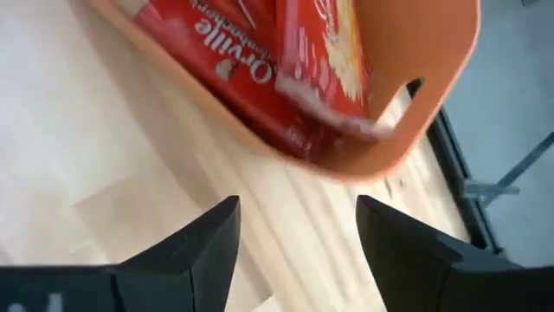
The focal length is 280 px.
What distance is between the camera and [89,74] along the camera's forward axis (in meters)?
0.23

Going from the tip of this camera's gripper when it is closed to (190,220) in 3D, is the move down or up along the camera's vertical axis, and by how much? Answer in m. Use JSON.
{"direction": "down", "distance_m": 0.037}

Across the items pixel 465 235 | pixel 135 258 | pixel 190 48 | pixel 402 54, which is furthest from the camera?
pixel 465 235

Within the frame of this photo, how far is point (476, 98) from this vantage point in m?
1.72

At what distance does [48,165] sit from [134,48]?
0.12 metres

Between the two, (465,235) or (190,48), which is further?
(465,235)

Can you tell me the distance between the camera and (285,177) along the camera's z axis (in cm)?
28.4

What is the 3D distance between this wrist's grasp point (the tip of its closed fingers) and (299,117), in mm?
92

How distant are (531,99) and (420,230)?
259.7 cm

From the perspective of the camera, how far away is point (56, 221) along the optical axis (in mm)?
209

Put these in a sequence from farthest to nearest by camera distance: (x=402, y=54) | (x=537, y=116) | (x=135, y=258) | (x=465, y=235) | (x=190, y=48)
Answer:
(x=537, y=116), (x=465, y=235), (x=402, y=54), (x=190, y=48), (x=135, y=258)

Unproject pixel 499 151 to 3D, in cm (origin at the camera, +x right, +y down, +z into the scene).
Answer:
(141.5, -3.5, 175.5)

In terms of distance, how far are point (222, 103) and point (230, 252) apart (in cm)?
11.2

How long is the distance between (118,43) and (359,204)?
240mm

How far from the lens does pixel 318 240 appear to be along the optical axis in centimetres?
29.1

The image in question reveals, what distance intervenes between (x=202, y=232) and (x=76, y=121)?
0.21 m

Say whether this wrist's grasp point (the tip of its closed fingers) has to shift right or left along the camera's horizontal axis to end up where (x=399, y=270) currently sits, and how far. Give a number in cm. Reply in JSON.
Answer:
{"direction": "right", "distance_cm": 2.3}

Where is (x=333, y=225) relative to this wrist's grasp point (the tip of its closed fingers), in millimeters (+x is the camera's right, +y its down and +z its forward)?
(52, 55, 191)

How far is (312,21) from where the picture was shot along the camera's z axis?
17.7cm

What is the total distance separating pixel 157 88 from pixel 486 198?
0.45 metres

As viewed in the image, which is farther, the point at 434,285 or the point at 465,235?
the point at 465,235

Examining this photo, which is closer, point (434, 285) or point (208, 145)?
point (434, 285)

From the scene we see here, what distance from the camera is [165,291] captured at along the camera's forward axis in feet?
0.16

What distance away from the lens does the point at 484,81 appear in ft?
5.77

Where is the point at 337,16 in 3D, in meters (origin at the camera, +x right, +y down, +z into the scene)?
(0.045, -0.102, 0.203)

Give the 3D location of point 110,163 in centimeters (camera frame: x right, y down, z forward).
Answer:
(-13.4, 0.5, 22.6)

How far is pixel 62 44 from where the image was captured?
0.724ft
